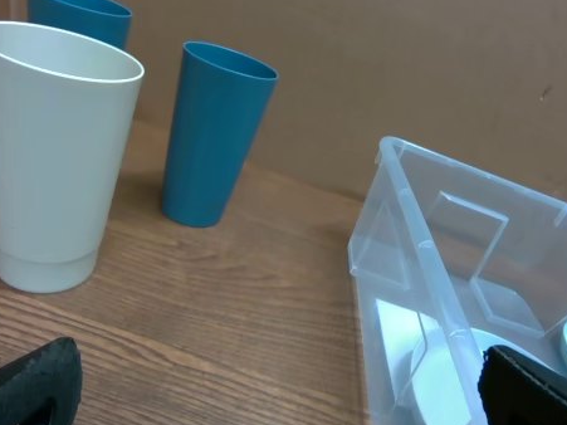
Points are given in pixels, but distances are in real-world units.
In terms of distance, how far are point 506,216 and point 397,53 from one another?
0.245 metres

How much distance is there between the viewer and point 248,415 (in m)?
0.264

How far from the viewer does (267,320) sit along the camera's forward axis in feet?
1.128

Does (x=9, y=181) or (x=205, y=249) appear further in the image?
(x=205, y=249)

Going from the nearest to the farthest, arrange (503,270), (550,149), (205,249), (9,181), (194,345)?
(9,181)
(194,345)
(205,249)
(503,270)
(550,149)

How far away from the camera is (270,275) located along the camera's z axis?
1.305 feet

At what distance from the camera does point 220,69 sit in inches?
13.13

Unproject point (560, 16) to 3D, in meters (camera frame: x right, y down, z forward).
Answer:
(0.335, -0.237, 0.489)

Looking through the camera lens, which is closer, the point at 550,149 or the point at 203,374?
the point at 203,374

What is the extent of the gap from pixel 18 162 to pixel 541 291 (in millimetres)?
560

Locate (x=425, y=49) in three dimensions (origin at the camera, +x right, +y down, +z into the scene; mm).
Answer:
(182, -209, 522)

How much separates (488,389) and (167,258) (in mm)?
314

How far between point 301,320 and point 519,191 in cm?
30.4

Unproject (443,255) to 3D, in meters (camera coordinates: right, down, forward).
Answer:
(0.201, 0.055, 0.512)

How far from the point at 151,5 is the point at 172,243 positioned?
0.339 metres

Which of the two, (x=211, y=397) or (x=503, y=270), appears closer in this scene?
(x=211, y=397)

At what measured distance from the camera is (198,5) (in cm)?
52.6

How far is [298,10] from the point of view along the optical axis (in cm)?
51.6

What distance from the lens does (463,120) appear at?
0.558 metres

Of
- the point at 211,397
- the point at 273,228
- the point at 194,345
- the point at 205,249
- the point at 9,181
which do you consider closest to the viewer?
the point at 9,181

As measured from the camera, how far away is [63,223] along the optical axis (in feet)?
0.850

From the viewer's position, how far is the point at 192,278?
356mm

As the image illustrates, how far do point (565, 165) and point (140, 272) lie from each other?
0.582m
